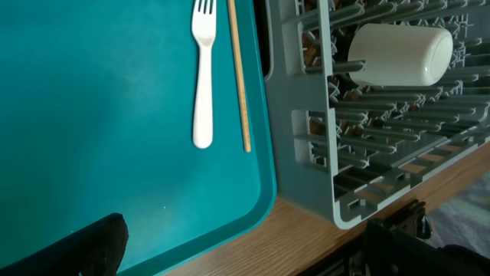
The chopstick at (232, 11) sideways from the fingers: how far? left by 1.4 centimeters
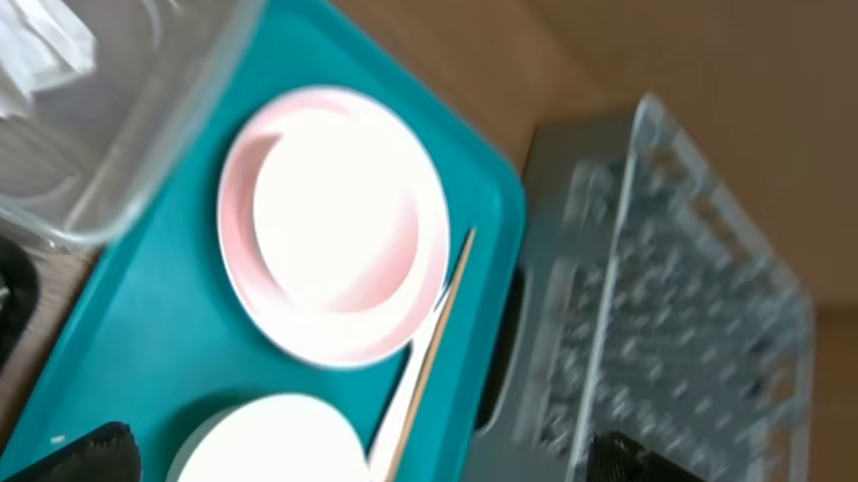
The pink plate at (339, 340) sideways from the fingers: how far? left by 1.7 centimeters
